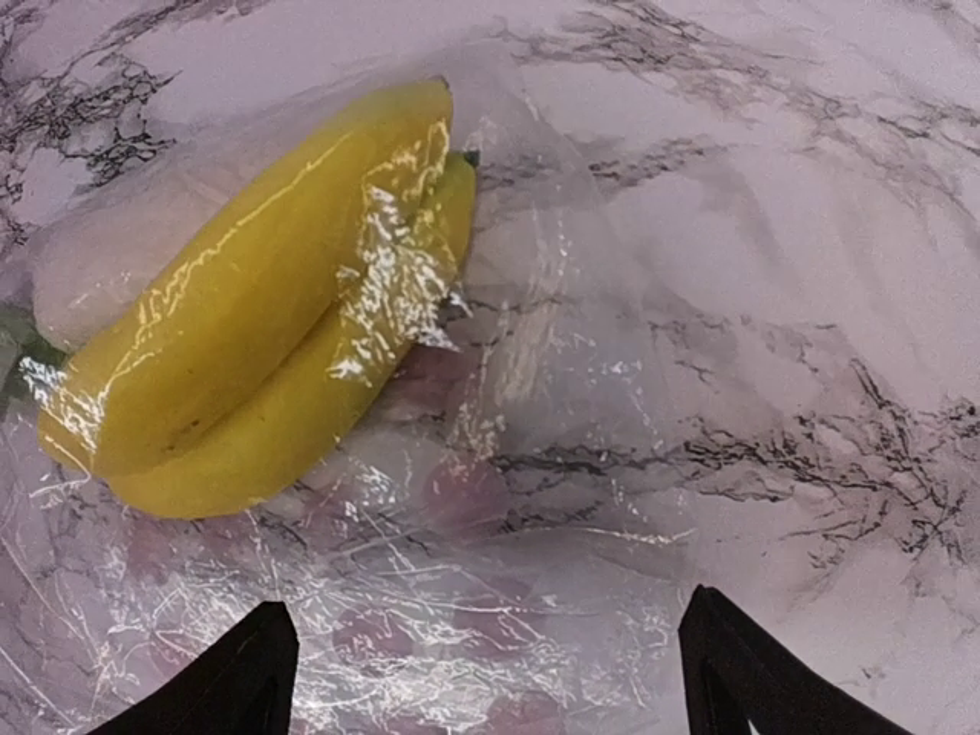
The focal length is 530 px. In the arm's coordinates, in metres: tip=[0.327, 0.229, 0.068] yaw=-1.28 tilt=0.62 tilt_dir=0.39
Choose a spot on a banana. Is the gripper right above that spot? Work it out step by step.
Banana: pixel (233, 305)
Where the gripper would land: (501, 564)
Gap right in the picture ≈ -0.052 m
Gap up in the picture ≈ 0.065 m
Picture right, in the arm's axes = (cos(yaw), sin(yaw)) = (cos(-1.28), sin(-1.28)) = (0.287, -0.958)
Picture up, in the arm's axes = (-sin(yaw), cos(yaw)) = (0.958, 0.287)
Move = gap right × picture right + gap up × picture up = -0.052 × (0.287, -0.958) + 0.065 × (0.958, 0.287) = (0.047, 0.068) m
New position = tip + move = (0.327, 0.229) + (0.047, 0.068) = (0.374, 0.297) m
Distance to move = √(0.047² + 0.068²) = 0.083 m
Lined up (within 0.02 m)? 0.083 ≥ 0.02, so no
